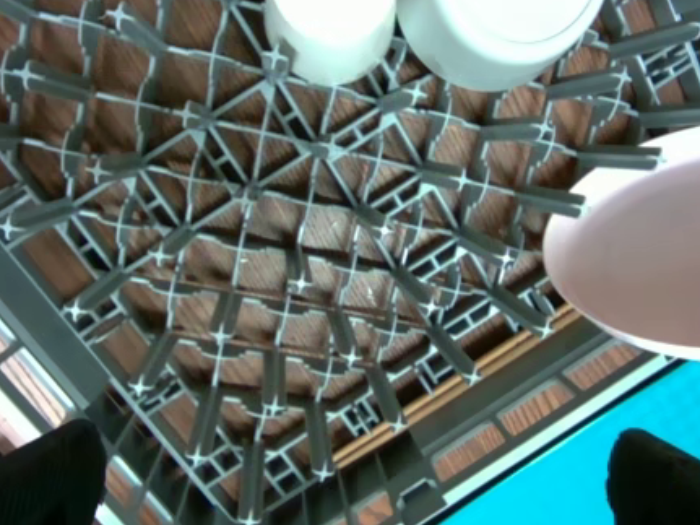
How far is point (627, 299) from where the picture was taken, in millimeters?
279 millimeters
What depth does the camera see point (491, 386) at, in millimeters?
373 millimeters
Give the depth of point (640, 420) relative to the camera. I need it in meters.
0.444 meters
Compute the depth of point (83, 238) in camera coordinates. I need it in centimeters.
34.4 centimeters
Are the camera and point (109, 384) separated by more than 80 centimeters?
no
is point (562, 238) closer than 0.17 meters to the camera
no
